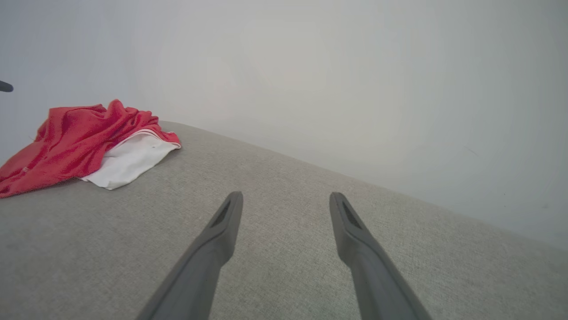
1. I'd like the distance from the camera to pixel [526, 298]. Use mm. Tell me briefly.
Roughly 171 mm from the viewpoint.
2. How far away from the viewer does pixel [248, 69] sit in mm? Tell me briefly.
Pixel [248, 69] sits about 528 mm away.
3. Of pixel [484, 132] and pixel [333, 264], which sits deeper in the scene? Tell me briefly.
Pixel [484, 132] is farther.
4. Which lies at the greater depth: pixel [293, 176] or pixel [447, 267]? Tell me briefly.
My answer is pixel [293, 176].
5. Does pixel [110, 146] lie beyond 600 mm of the camera?
No.
6. Please determine how far apart pixel [110, 146] and pixel [333, 264] are. Use mm. Tell me briefly.
I get 352 mm.
